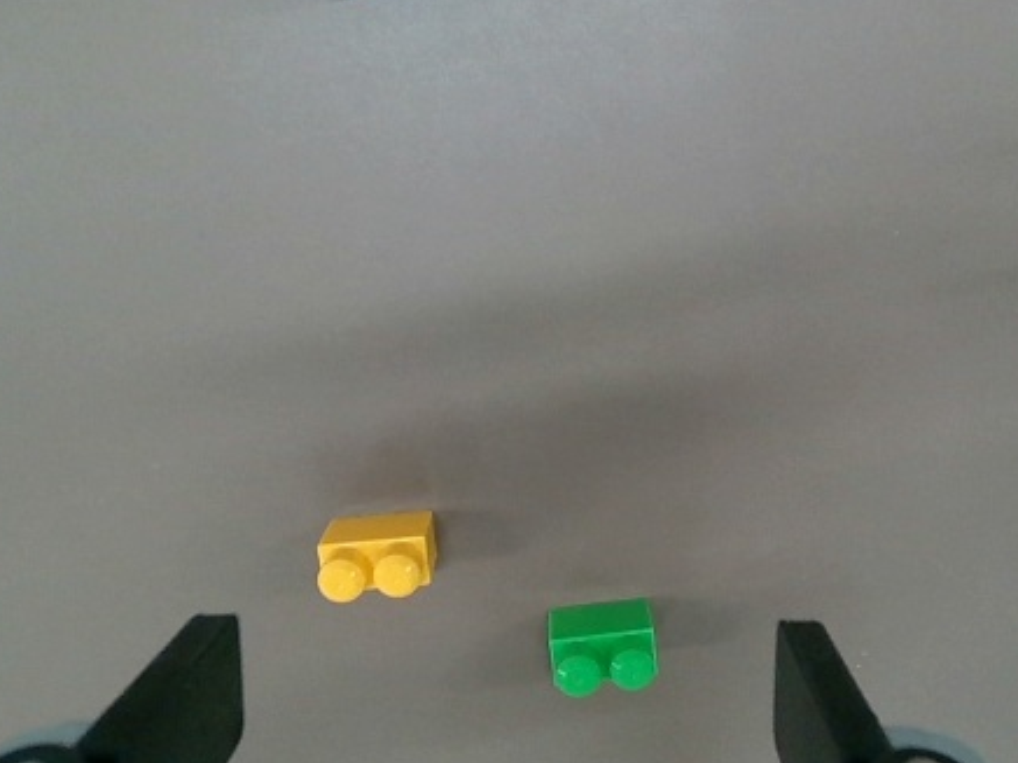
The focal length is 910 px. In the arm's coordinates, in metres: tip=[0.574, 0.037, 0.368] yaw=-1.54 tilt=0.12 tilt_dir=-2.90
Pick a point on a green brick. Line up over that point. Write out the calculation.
Green brick: pixel (601, 642)
Spot straight below the gripper: (535, 271)
Error right in the picture ≈ 0.033 m
Error up in the picture ≈ -0.219 m
Picture right, in the arm's axes = (cos(yaw), sin(yaw)) = (cos(-1.54), sin(-1.54)) = (0.031, -1.000)
Picture up, in the arm's axes = (-sin(yaw), cos(yaw)) = (1.000, 0.031)
Move = error right · picture right + error up · picture up = 0.033 · (0.031, -1.000) + (-0.219) · (1.000, 0.031) = (-0.218, -0.040) m
New position = tip + move = (0.574, 0.037) + (-0.218, -0.040) = (0.356, -0.003) m
Distance to move = √((-0.218)² + (-0.040)²) = 0.222 m
Lined up before the move (within 0.02 m)? 0.222 ≥ 0.02, so no
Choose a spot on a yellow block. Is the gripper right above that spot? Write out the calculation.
Yellow block: pixel (367, 554)
Spot straight below the gripper: (535, 271)
Error right in the picture ≈ -0.100 m
Error up in the picture ≈ -0.154 m
Picture right, in the arm's axes = (cos(yaw), sin(yaw)) = (cos(-1.54), sin(-1.54)) = (0.031, -1.000)
Picture up, in the arm's axes = (-sin(yaw), cos(yaw)) = (1.000, 0.031)
Move = error right · picture right + error up · picture up = -0.100 · (0.031, -1.000) + (-0.154) · (1.000, 0.031) = (-0.157, 0.095) m
New position = tip + move = (0.574, 0.037) + (-0.157, 0.095) = (0.417, 0.132) m
Distance to move = √((-0.157)² + 0.095²) = 0.184 m
Lined up (within 0.02 m)? 0.184 ≥ 0.02, so no
